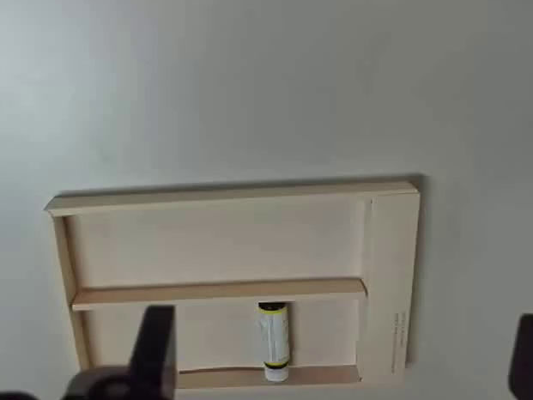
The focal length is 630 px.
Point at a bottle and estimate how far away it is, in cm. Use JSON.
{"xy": [275, 338], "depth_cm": 53.2}
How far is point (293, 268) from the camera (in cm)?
52.5
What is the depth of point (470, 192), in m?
0.49
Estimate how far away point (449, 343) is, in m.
0.56
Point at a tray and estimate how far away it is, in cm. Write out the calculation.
Pixel: (392, 285)
Endpoints: (64, 294), (415, 278)
Size in the image = √((415 − 64)² + (294 − 278)²) = 351 px
Actual size ≈ 28.7 cm
Distance from the camera = focal length × actual size / size in the image = 630 × 28.7 / 351 = 51.5 cm
